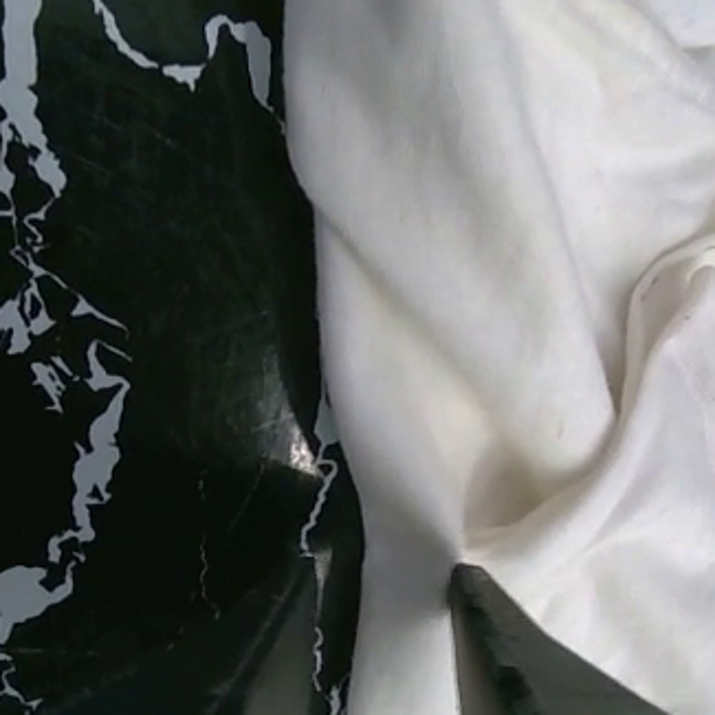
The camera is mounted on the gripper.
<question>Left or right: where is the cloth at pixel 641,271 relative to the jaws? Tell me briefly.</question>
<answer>From what I can see, right.</answer>
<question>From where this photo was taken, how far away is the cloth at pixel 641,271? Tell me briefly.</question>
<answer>About 6.7 inches from the camera.</answer>
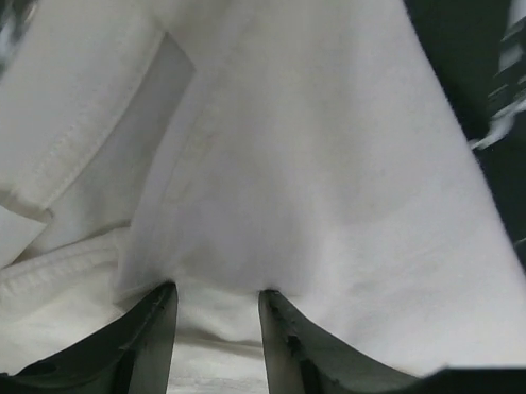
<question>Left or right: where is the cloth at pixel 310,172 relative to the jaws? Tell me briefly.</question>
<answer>From what I can see, right.</answer>
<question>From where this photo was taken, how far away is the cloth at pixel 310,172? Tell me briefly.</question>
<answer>About 5.1 inches from the camera.</answer>
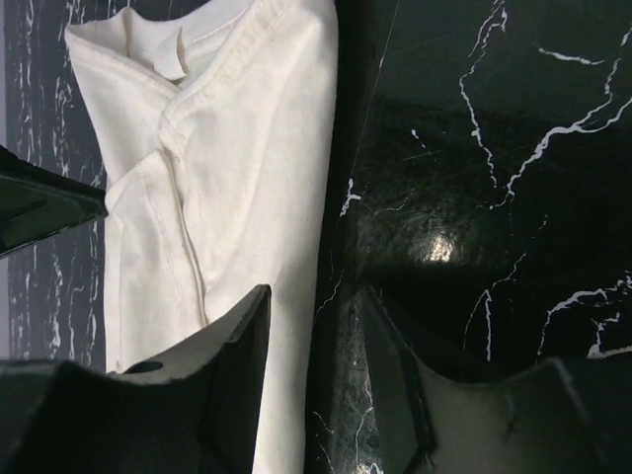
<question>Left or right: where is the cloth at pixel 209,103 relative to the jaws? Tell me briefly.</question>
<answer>From what I can see, left.</answer>
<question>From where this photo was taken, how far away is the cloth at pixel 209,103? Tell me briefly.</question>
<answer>About 7.4 inches from the camera.</answer>
